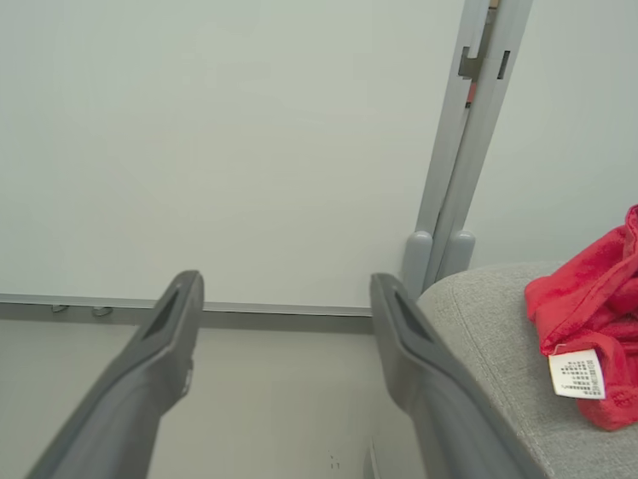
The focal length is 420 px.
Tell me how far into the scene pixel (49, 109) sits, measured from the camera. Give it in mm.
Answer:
That's 576 mm.
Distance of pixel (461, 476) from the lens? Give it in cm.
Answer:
About 6.1 cm from the camera.
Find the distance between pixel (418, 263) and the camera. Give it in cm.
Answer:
The depth is 72.1 cm.
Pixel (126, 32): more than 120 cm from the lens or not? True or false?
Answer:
false
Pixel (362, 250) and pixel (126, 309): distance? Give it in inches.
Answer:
About 19.8 in, straight-line.
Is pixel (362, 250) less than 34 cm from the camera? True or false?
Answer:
false
